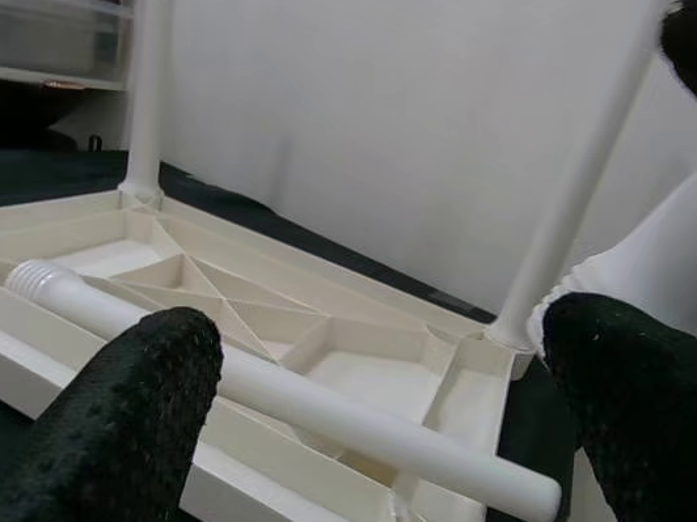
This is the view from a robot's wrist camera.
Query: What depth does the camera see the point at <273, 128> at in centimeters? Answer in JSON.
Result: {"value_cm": 80.6}
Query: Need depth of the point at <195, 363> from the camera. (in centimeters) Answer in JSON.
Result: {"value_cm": 8.8}
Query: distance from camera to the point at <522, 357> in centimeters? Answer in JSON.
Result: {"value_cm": 47.0}
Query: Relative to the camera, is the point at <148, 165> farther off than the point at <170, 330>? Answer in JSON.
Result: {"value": true}
